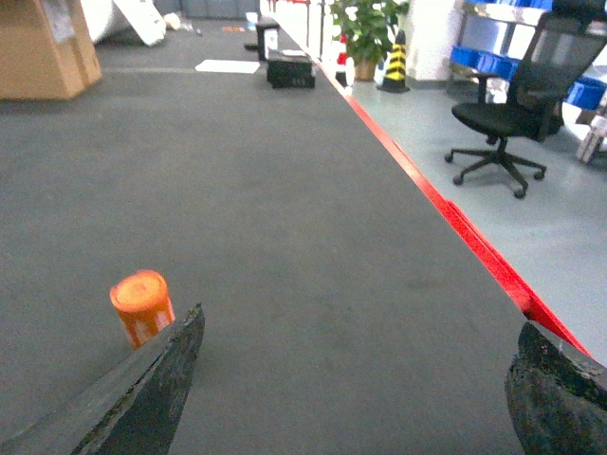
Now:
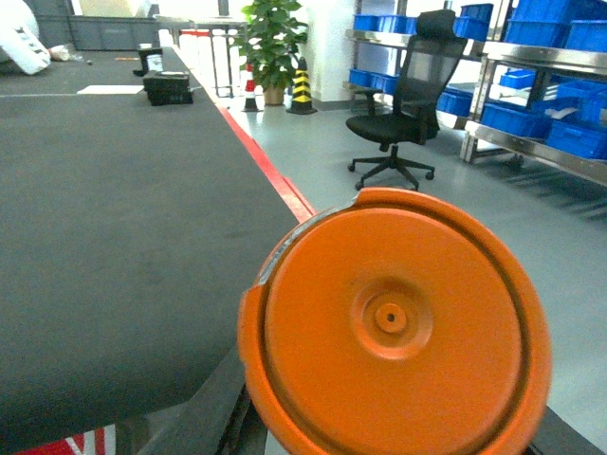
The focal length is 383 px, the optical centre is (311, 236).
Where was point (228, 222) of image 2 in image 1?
[402, 262]
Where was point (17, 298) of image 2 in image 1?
hidden
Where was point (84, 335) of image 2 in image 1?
[283, 419]
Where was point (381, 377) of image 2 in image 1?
out of view
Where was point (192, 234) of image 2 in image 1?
[366, 276]
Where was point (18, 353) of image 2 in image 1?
[216, 434]
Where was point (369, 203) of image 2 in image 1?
moved
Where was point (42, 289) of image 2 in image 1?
[220, 339]
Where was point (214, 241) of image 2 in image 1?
[395, 290]
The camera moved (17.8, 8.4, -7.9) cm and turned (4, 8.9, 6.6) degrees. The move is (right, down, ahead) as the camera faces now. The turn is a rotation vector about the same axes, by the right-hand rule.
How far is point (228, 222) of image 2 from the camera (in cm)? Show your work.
Match in image 1: (402, 262)
Lens distortion: small
With the camera's turn undone = (402, 262) rotated by (-4, -8.9, -6.6) degrees = (345, 281)
Disparity in x = 345 − 228 = 117 px
Pixels from centre = 345 − 311 = 34 px
Depth = (focal length × move right − pixels from centre × move ahead) ÷ disparity = (383 × 17.8 − 34 × (-7.9)) ÷ 117 = (6817.4 − (-268.6)) ÷ 117 = 7086 ÷ 117 = 60.6 cm
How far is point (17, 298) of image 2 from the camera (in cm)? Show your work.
Match in image 1: hidden, so can't triangulate
Depth by eye ≈ 43.1 cm
